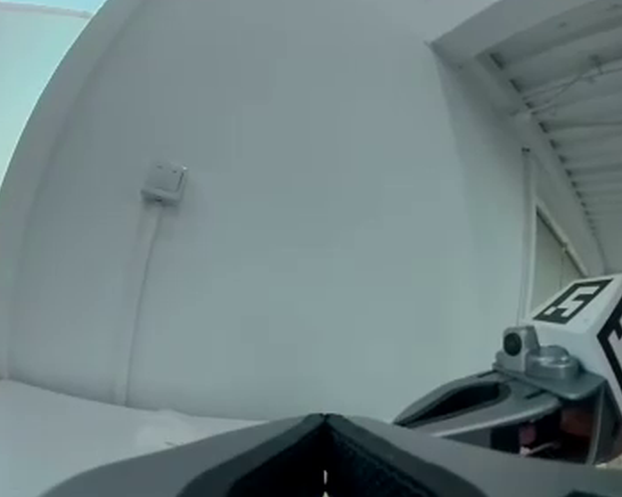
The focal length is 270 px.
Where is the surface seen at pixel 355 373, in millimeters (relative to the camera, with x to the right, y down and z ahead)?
(139, 391, 776)

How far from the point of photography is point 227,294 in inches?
25.25

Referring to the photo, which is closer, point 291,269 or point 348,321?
point 291,269

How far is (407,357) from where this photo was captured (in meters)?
0.88

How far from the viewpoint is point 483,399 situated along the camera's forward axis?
0.507 ft

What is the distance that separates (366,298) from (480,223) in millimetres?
777

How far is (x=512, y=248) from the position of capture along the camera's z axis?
4.339 ft

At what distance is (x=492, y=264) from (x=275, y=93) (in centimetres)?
122.9

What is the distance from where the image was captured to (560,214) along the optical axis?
6.619ft

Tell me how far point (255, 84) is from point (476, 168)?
1.08m

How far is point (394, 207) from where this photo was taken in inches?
35.79

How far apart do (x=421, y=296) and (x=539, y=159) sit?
5.407 ft

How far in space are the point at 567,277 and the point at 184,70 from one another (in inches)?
154.82

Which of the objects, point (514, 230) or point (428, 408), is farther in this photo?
point (514, 230)

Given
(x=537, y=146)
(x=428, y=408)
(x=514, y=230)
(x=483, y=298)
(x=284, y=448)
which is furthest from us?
(x=537, y=146)

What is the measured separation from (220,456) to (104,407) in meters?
0.60

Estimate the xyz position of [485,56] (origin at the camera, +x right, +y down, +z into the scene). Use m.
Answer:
(0.951, -1.120, 1.205)

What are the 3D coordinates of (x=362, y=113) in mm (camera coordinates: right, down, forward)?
(173, -473, 888)

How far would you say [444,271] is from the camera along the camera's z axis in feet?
3.29

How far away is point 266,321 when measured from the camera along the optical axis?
0.68 meters

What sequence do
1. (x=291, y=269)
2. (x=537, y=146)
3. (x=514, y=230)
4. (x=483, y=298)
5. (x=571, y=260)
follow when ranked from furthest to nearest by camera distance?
(x=571, y=260) > (x=537, y=146) > (x=514, y=230) > (x=483, y=298) > (x=291, y=269)

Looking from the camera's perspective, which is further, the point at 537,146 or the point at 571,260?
the point at 571,260

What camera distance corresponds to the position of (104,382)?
487 millimetres
